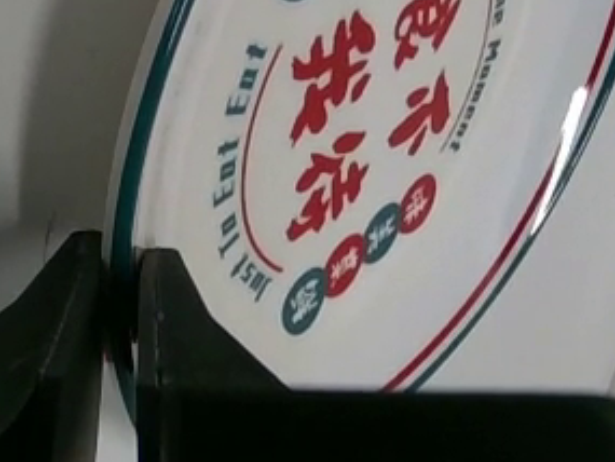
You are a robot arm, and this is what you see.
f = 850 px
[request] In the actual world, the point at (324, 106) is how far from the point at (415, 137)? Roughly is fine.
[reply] 5 centimeters.
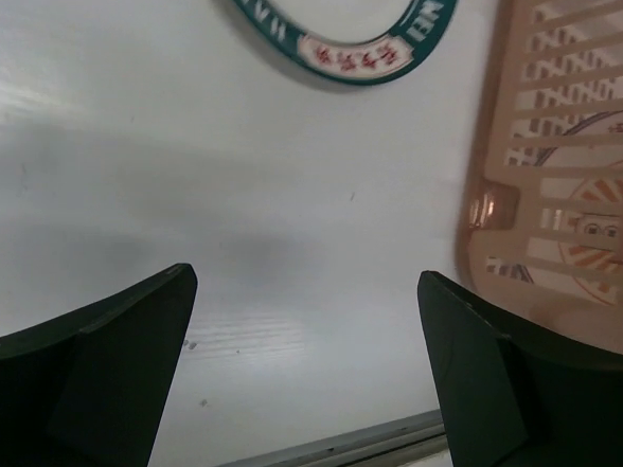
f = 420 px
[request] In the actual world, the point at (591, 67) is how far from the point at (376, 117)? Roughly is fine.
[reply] 15 centimeters.
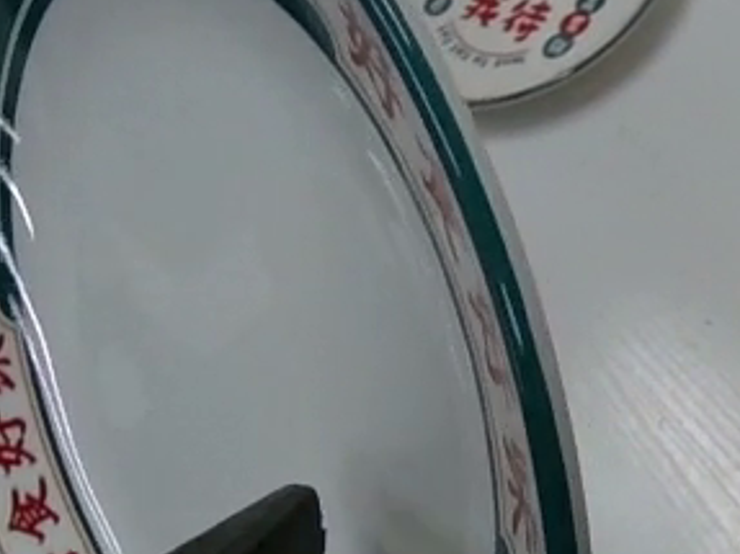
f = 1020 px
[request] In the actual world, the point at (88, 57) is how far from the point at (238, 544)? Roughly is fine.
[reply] 11 centimeters.
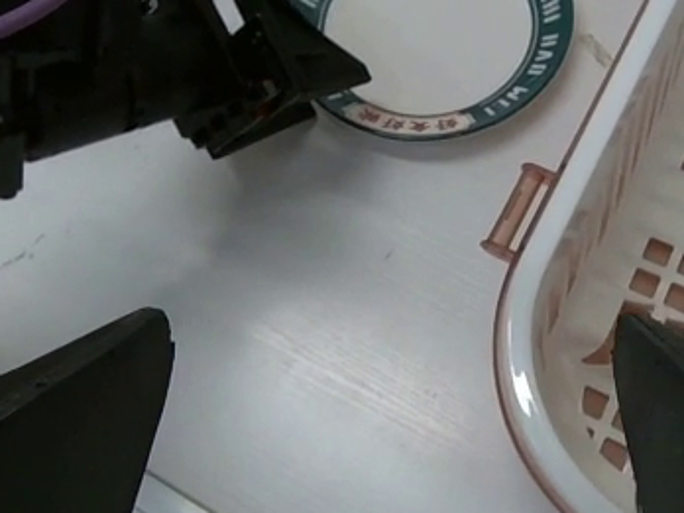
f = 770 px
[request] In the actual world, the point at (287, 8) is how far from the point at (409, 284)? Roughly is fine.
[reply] 18 centimeters.
